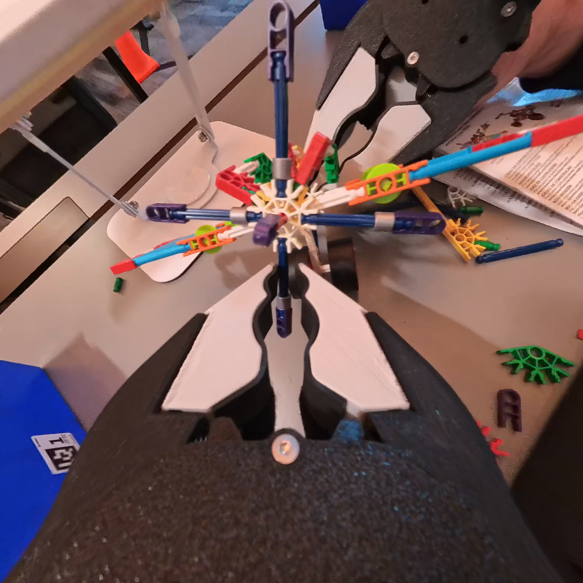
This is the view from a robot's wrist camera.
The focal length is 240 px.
How far would I have to move to get from the white snowflake hub @ 285,209 to the bench @ 410,315 in a straight line?
(A) 6.3 centimetres (B) 13.2 centimetres
B
closer to camera: the white snowflake hub @ 285,209 or the green fan connector @ 536,364?
(A) the white snowflake hub (B) the green fan connector
A
Distance of the bench @ 410,315 from camera < 30 centimetres?
(A) No (B) Yes
B
Is it the surface at 473,193 or the surface at 386,184 that's closer to the camera?
(A) the surface at 386,184 (B) the surface at 473,193
A
When you look at this picture and think about how far things are from the camera, which would you say is nearer, the surface at 229,169 or the surface at 316,45?
(A) the surface at 316,45 (B) the surface at 229,169
B
How far off is the surface at 432,333 from whoever took this picture?
(A) 37.0 centimetres (B) 18.3 centimetres
B
Please give distance of the green fan connector @ 536,364 from the surface at 282,267.
(A) 26.3 centimetres (B) 17.2 centimetres
B
Out of the surface at 282,267 and the surface at 80,307, which one is the farther away?
(A) the surface at 80,307 (B) the surface at 282,267
A
